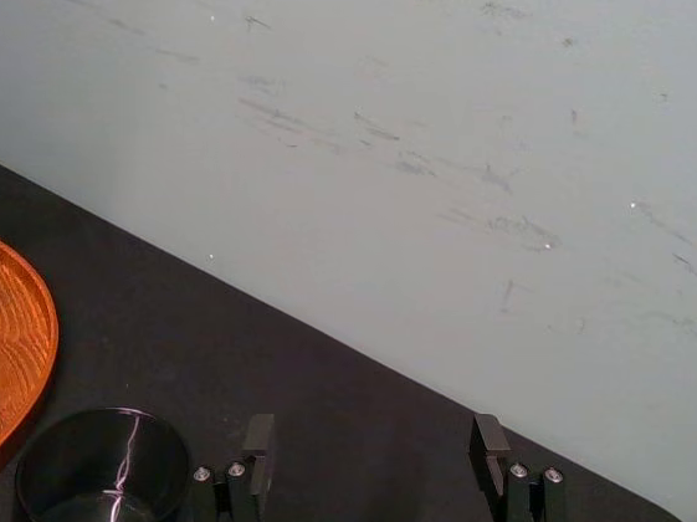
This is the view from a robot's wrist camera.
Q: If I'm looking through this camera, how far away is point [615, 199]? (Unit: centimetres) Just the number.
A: 34.2
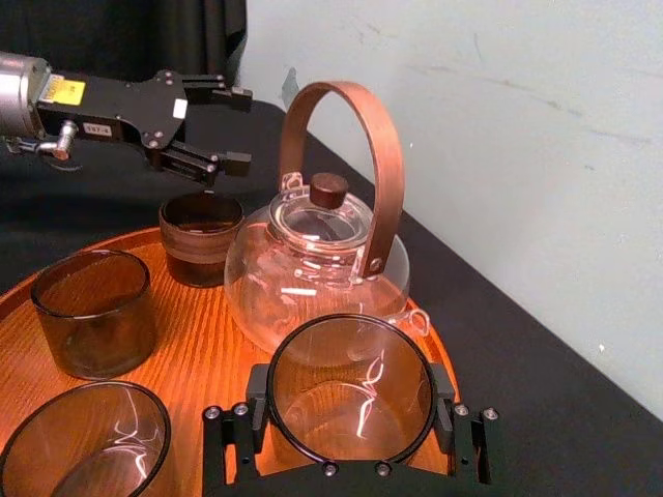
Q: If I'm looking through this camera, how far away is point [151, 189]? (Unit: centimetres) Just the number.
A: 47.5
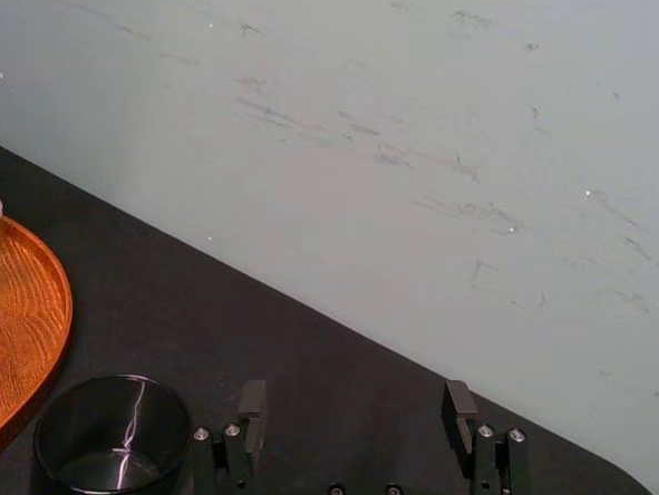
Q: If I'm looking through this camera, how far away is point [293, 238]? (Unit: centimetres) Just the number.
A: 43.0
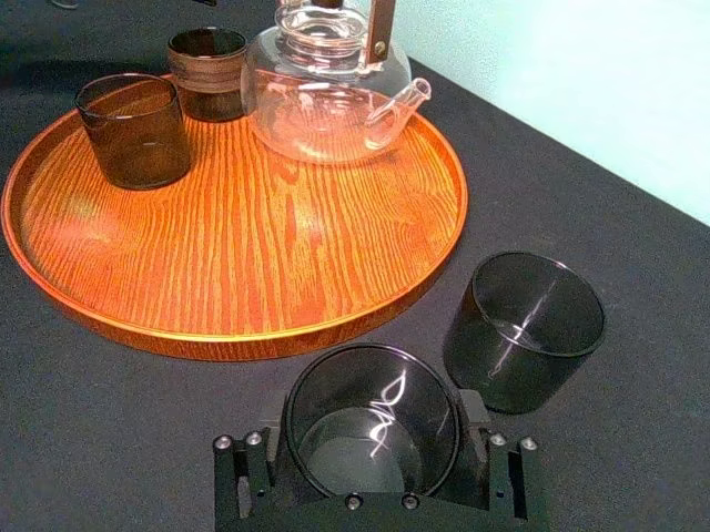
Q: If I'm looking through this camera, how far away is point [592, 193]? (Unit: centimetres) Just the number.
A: 37.0
